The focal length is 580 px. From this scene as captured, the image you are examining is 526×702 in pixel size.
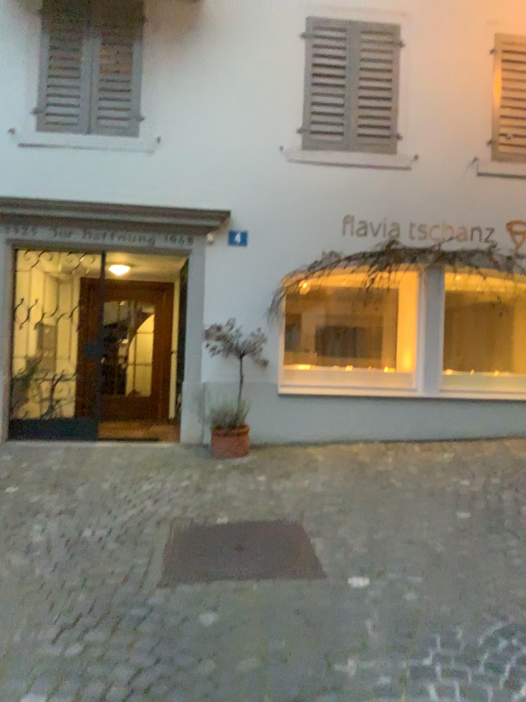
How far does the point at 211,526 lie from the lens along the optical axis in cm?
374

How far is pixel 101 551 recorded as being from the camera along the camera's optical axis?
11.0 ft

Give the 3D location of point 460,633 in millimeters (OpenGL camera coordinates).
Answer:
(836, -1222, -2439)

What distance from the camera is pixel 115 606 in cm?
269

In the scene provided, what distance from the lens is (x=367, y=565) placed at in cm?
313

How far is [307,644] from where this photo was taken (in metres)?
2.36

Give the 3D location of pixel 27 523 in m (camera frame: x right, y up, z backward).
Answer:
(-1.53, -1.18, -3.78)

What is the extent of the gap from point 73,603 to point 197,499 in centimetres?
164

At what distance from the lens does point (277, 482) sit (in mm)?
4723

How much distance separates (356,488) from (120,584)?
2.19m

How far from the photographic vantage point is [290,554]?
10.8 feet

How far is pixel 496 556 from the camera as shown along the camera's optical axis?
325 centimetres

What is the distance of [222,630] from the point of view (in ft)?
8.07

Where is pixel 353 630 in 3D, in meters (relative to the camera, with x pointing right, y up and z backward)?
(0.39, -1.22, -2.46)
